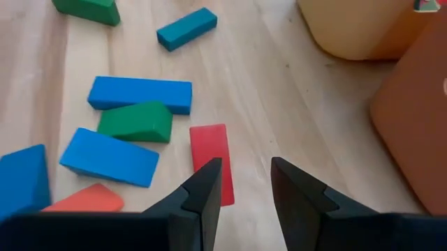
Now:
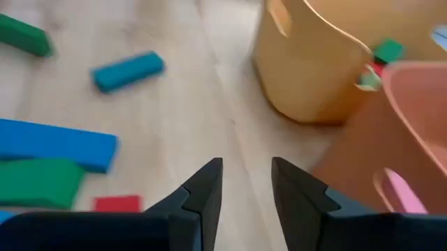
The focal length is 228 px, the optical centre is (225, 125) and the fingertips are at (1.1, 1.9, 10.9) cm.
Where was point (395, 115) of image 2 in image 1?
out of view
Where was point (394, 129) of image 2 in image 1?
out of view
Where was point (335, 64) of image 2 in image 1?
out of view
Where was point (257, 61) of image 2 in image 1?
[301, 5]
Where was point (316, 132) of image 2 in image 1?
[368, 69]
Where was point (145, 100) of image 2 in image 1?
[205, 53]
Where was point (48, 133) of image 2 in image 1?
[138, 84]
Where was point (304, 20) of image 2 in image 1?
out of view
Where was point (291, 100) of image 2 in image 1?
[339, 37]
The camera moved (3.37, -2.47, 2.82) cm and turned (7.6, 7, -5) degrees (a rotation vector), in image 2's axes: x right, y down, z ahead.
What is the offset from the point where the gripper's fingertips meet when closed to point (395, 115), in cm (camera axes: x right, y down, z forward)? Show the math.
Same point in image 1: out of view, so can't triangulate
Estimated depth ≈ 12.6 cm
Right of the camera ≈ 9.6 cm
Down from the camera ≈ -0.6 cm
Offset = (right, down, depth) - fingertips = (9.6, -0.6, 12.6) - (1.1, 1.9, 10.9) = (8.5, -2.5, 1.7) cm
Between the fingers? no
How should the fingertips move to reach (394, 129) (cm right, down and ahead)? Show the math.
Same point in image 1: out of view, so can't triangulate
Estimated depth ≈ 12.6 cm
Right of the camera ≈ 9.5 cm
Down from the camera ≈ 0.2 cm
Offset = (right, down, depth) - fingertips = (9.5, 0.2, 12.6) - (1.1, 1.9, 10.9) = (8.4, -1.7, 1.7) cm
Between the fingers? no
